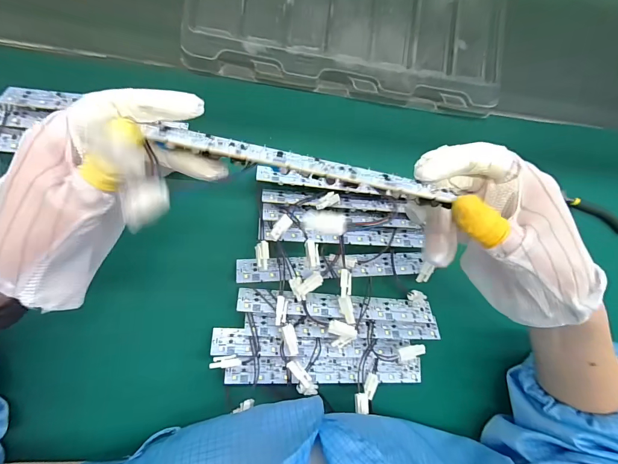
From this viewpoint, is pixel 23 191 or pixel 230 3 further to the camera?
pixel 230 3

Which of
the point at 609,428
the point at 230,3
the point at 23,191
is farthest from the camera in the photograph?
the point at 230,3

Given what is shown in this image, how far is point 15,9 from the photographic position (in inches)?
12.69

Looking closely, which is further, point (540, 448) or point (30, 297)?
point (540, 448)

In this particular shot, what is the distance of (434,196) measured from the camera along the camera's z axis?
19.4cm

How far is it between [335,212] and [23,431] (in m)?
0.337

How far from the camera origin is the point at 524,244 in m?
0.196

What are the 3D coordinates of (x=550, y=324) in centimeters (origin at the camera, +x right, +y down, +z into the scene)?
(16.3, 6.3, 22.9)

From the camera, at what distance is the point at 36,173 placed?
166 mm

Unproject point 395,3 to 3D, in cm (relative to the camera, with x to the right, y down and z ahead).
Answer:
(9.0, -23.7, 35.1)

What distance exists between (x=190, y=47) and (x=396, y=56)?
0.201 metres

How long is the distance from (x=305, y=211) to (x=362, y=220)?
57 mm

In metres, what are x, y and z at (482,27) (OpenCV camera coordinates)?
(0.183, -0.216, 0.357)

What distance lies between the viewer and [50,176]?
0.545 ft

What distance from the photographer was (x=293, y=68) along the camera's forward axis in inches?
12.38

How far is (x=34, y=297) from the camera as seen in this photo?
182mm

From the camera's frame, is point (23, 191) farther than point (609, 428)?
No

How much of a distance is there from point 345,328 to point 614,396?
22.5cm

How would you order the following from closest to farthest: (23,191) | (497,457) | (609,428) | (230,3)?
(23,191)
(609,428)
(497,457)
(230,3)

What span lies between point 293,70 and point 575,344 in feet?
1.066

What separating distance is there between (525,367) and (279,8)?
1.424 ft

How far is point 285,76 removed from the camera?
0.319 m

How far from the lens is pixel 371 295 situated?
1.114 feet
